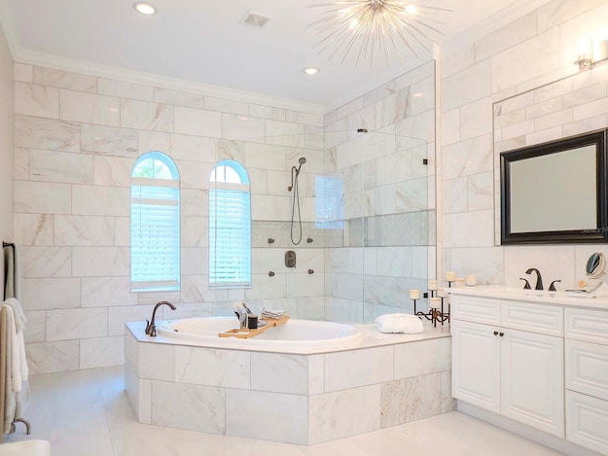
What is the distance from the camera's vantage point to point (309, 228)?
3.97 metres

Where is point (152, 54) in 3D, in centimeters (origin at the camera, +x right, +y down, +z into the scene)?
(-138, -158, 414)

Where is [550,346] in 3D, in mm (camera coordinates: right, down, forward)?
(1393, 672, 2557)

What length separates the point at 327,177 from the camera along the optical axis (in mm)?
3981

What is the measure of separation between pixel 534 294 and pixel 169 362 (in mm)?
2325

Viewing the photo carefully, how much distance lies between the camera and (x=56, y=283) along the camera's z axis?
419 centimetres

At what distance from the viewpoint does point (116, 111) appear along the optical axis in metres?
4.49

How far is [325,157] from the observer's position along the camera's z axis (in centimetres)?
403

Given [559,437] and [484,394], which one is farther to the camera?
[484,394]

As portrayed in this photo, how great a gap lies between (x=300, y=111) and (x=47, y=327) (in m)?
3.51

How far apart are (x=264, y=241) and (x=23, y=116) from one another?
96.9 inches

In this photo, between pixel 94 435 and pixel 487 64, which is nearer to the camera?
pixel 94 435

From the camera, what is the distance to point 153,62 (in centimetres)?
431

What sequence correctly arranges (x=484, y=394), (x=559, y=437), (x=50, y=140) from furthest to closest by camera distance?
(x=50, y=140) > (x=484, y=394) > (x=559, y=437)

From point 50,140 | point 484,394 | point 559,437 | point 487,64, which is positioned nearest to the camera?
point 559,437

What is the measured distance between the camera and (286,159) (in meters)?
4.01

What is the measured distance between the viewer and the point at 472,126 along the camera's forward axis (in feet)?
11.8

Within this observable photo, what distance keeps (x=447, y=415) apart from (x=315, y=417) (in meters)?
1.06

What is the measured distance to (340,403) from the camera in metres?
2.78

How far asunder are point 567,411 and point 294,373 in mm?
1518

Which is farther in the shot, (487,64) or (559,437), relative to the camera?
(487,64)

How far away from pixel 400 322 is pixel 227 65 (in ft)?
9.46

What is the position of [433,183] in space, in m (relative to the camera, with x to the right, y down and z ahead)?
(1.11, -0.38, 3.88)
